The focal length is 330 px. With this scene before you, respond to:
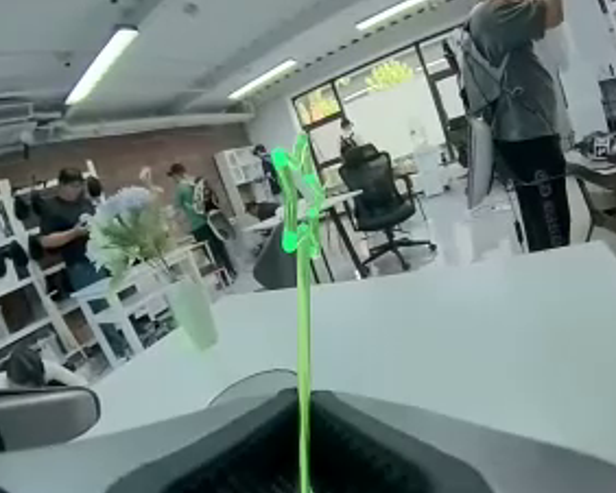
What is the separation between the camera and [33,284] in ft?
10.750

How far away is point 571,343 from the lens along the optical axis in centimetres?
30.5

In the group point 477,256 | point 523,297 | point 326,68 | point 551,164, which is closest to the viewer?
point 523,297

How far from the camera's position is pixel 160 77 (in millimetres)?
4382

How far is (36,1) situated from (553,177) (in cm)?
378.8

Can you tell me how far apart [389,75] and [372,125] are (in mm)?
889

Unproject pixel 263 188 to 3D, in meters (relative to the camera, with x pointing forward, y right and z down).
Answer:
(5.358, -0.738, -0.952)

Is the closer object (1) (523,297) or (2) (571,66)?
(1) (523,297)

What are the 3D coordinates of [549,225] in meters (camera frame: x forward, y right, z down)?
(1.367, 1.134, -0.086)

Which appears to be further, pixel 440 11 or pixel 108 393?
pixel 440 11

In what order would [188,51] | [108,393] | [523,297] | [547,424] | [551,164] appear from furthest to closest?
[188,51]
[551,164]
[108,393]
[523,297]
[547,424]

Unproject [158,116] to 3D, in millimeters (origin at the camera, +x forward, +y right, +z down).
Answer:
(4961, -2486, -2153)

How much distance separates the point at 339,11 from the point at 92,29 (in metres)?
3.062

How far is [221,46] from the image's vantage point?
4.234m

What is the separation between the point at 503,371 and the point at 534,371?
32 millimetres

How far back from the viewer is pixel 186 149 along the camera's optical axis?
533.9cm

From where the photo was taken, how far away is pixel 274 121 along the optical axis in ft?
17.303

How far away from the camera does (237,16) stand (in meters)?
3.541

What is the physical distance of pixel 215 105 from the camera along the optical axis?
5304mm

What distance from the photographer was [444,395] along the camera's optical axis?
0.319m

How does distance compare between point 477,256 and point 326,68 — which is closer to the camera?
point 477,256

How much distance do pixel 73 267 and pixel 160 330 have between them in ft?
4.156

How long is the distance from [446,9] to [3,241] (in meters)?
7.033
